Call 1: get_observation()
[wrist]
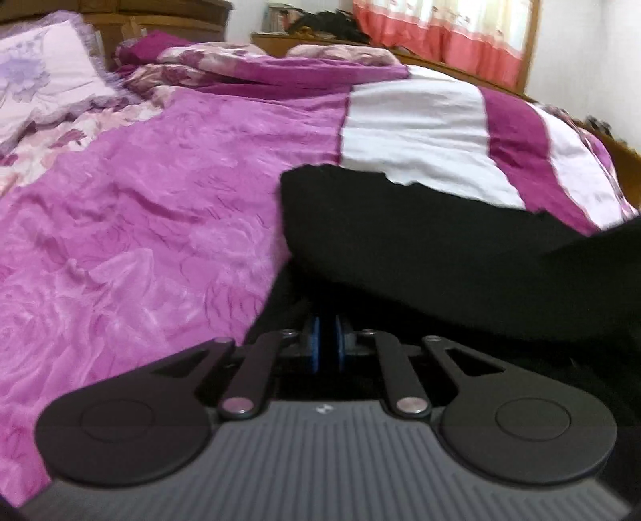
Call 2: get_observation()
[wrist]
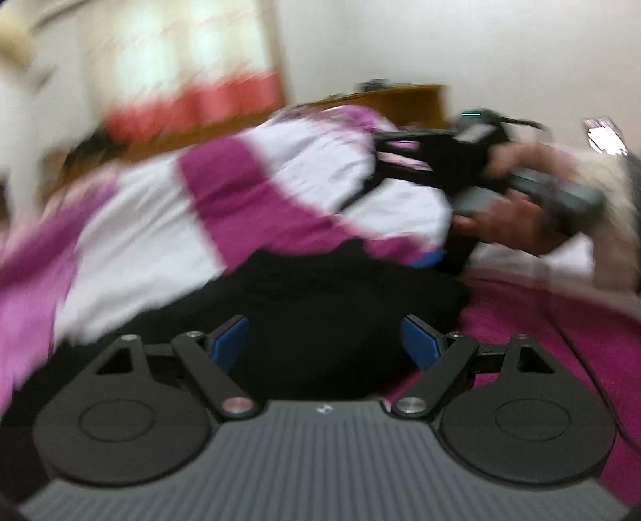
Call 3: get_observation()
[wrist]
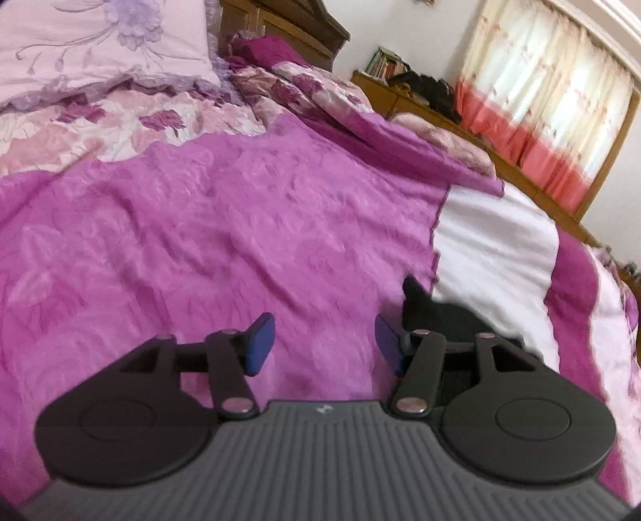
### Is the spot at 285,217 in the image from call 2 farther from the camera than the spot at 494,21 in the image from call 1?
nope

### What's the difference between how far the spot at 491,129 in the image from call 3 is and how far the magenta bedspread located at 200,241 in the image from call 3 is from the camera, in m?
1.900 m

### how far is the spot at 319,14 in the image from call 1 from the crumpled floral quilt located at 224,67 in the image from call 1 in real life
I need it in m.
1.953 m

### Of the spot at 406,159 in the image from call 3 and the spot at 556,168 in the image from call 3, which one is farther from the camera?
the spot at 556,168 in the image from call 3

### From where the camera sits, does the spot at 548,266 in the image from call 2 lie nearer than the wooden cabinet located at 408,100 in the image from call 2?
yep

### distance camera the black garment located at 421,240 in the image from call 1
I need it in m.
0.235 m

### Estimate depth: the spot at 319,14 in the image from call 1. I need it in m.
1.903 m

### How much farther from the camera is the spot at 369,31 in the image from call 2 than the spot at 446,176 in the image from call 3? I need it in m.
1.588 m

